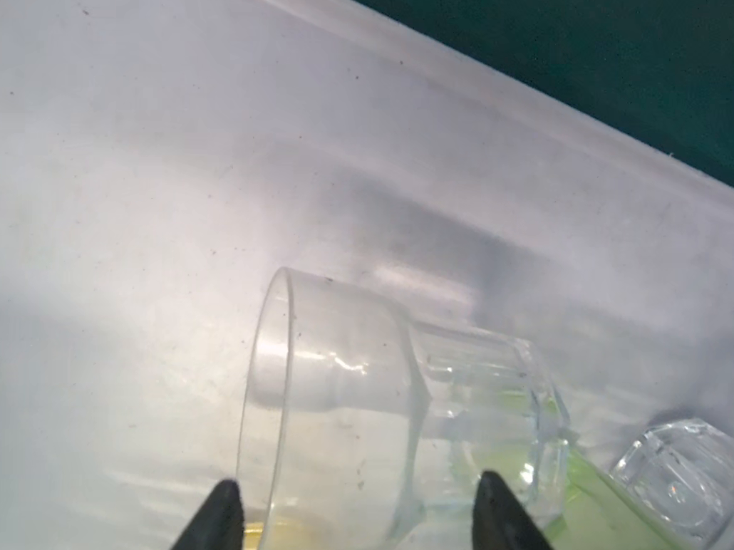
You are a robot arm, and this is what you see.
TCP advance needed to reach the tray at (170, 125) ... 10.8 cm
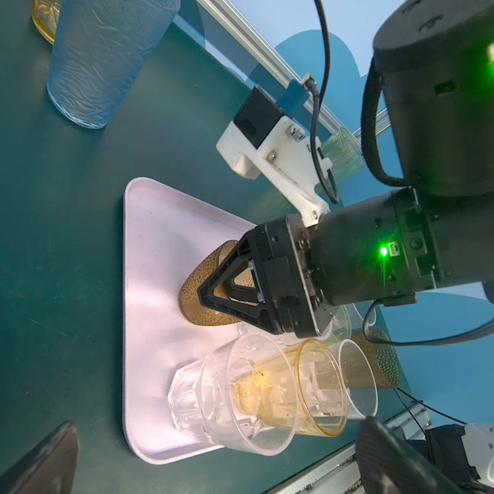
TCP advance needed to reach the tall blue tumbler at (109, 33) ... 21.1 cm
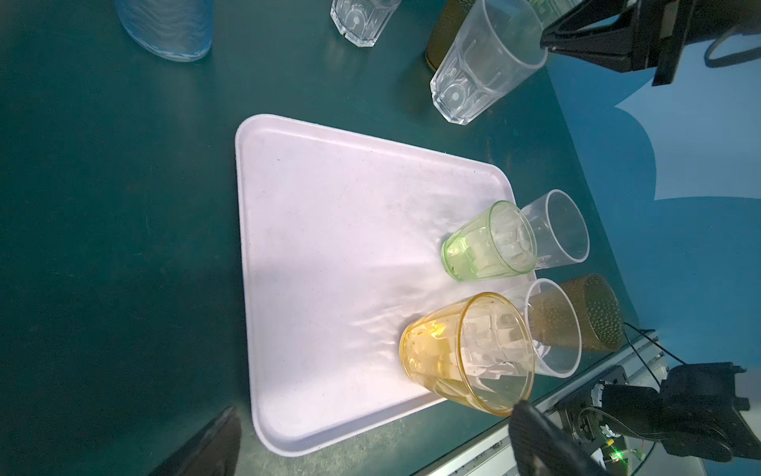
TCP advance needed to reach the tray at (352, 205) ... 20.6 cm
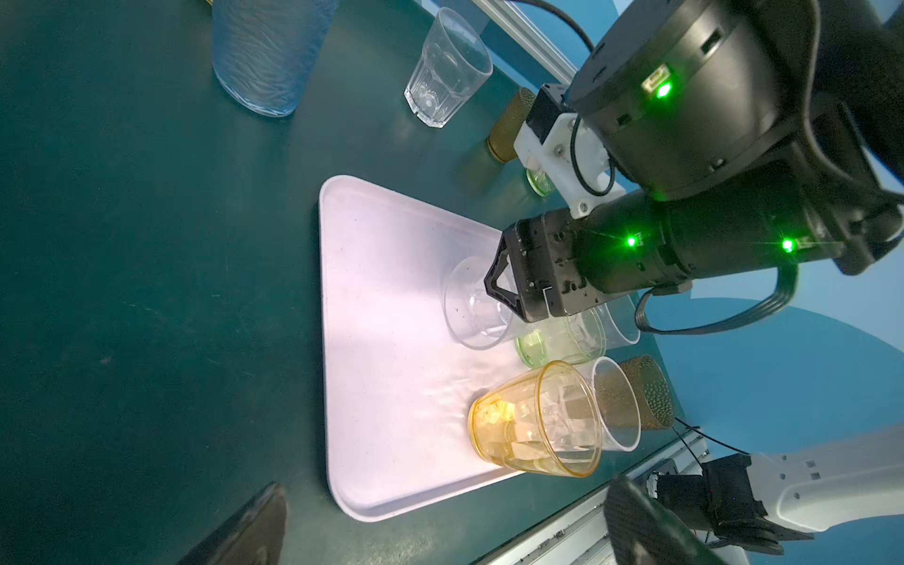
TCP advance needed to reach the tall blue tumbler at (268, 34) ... 21.0 cm
